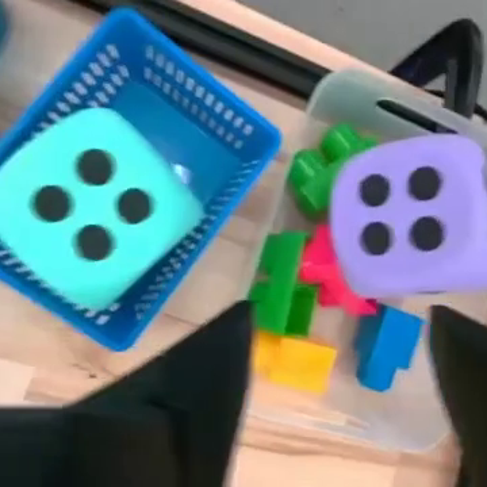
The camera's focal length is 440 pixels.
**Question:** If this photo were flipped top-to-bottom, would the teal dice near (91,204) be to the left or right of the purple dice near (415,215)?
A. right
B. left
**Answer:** B

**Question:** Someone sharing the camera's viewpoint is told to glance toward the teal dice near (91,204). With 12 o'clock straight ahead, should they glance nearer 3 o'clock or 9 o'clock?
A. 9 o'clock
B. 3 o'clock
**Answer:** A

